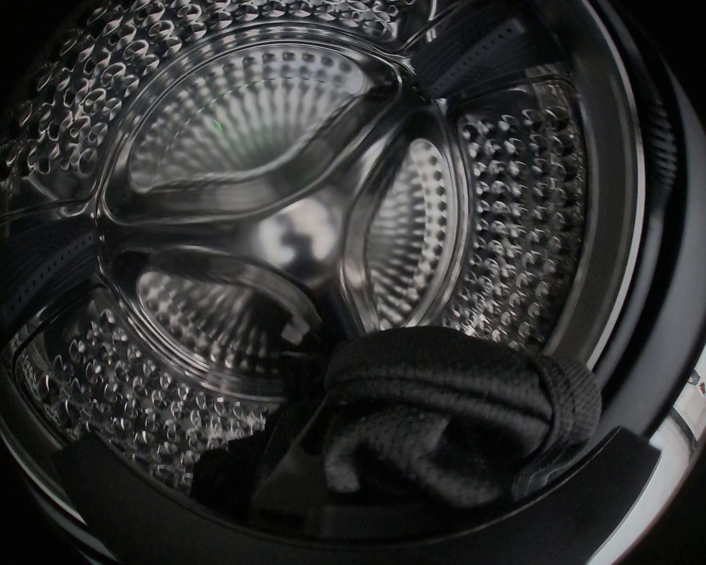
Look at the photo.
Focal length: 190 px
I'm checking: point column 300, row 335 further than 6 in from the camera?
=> Yes.
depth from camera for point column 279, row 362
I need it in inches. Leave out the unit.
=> 10.2
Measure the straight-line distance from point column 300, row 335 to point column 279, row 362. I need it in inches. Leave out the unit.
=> 2.1
